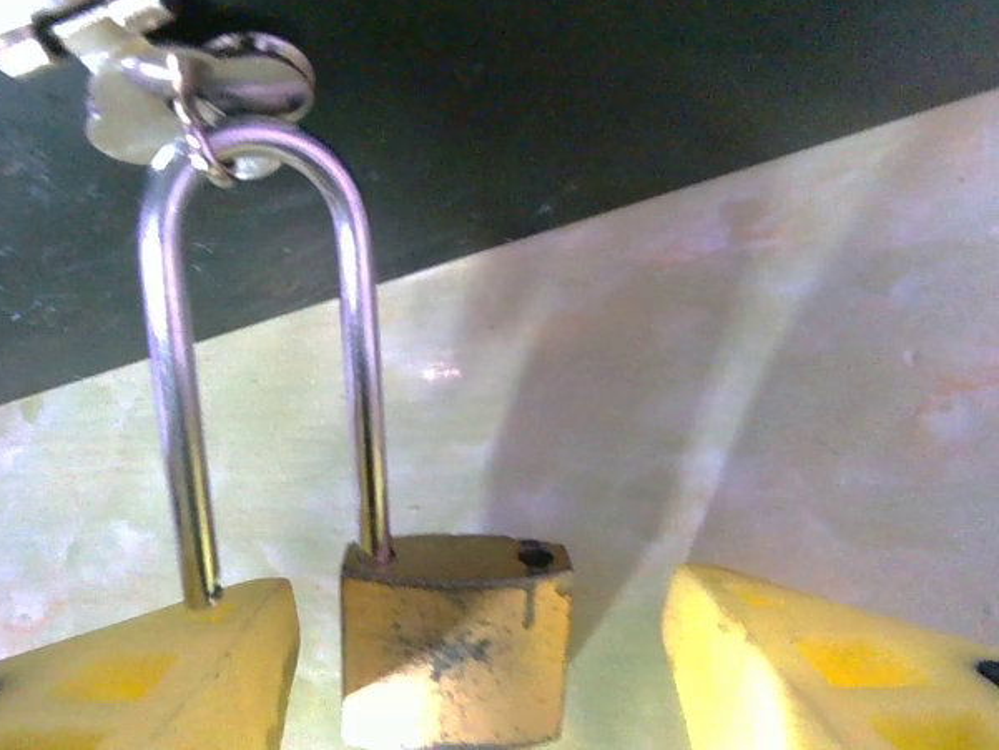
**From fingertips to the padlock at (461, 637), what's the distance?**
The fingertips are 1.4 cm from the padlock at (461, 637).

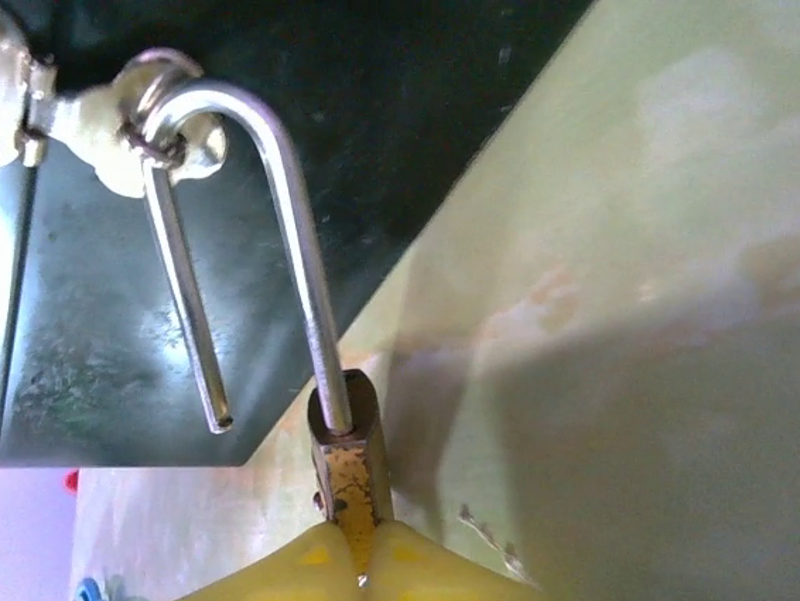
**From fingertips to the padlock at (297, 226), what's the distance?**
The fingertips are 5.5 cm from the padlock at (297, 226).

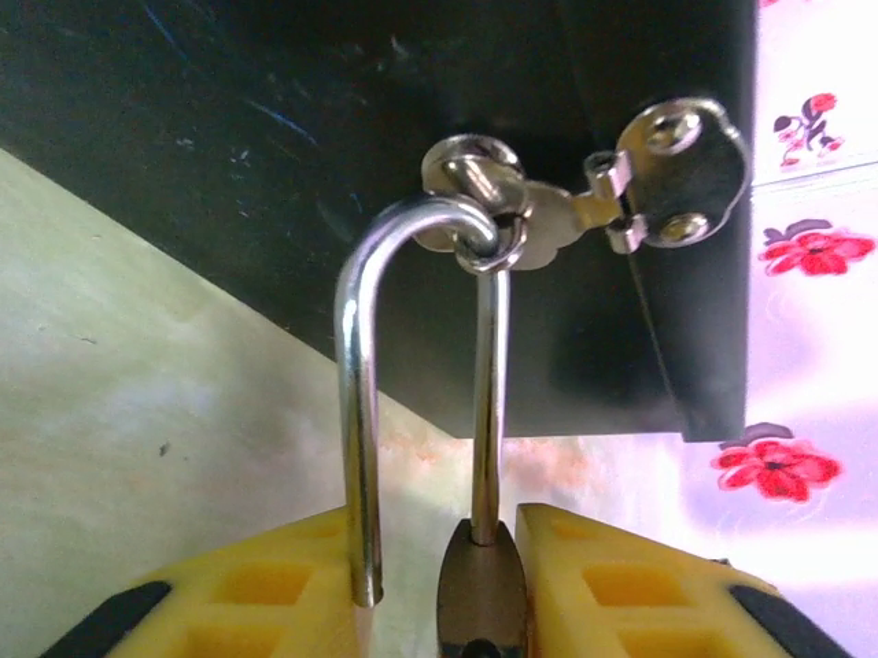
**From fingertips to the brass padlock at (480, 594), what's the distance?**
The fingertips are 2.5 cm from the brass padlock at (480, 594).

